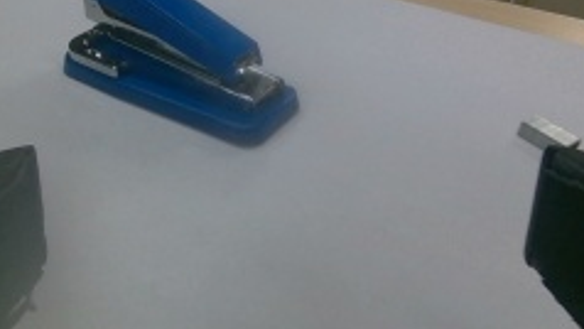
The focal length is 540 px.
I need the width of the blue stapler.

about 2.3in

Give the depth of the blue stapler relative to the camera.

about 11.0in

